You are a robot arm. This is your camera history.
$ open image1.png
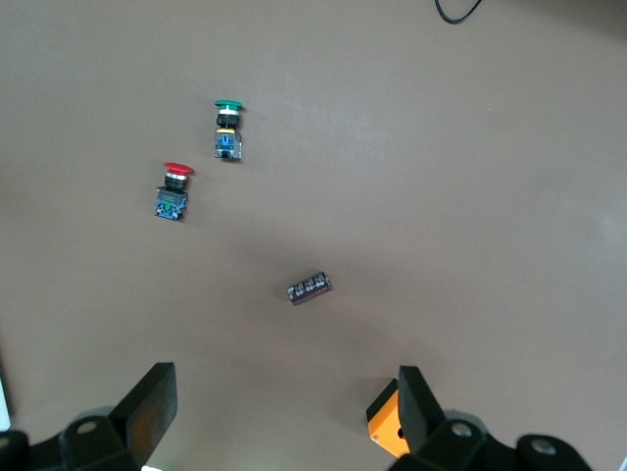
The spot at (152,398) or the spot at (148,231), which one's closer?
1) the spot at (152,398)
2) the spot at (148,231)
1
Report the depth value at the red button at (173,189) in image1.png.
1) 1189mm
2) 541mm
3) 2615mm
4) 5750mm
2
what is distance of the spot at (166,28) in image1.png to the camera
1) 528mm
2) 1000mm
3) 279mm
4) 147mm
1
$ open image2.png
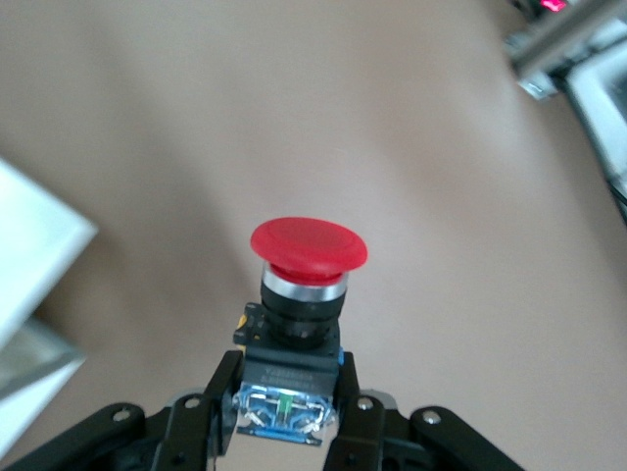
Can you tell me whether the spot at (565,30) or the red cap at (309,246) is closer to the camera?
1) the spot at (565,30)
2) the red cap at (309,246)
2
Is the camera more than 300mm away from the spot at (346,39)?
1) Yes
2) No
1
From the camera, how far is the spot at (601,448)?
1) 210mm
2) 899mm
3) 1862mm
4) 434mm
4
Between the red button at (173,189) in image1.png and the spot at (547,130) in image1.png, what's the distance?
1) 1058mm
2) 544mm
2
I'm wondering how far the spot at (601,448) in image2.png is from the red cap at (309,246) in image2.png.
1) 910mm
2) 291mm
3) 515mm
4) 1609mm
3
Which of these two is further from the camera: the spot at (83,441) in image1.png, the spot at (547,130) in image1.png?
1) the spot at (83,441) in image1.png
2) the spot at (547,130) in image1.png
2
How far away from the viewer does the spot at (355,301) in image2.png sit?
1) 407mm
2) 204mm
1
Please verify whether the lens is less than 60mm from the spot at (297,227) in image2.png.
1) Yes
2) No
2
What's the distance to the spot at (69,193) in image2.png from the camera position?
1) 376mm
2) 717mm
1
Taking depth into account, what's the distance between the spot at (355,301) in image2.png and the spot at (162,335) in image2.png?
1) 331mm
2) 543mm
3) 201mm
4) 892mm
3
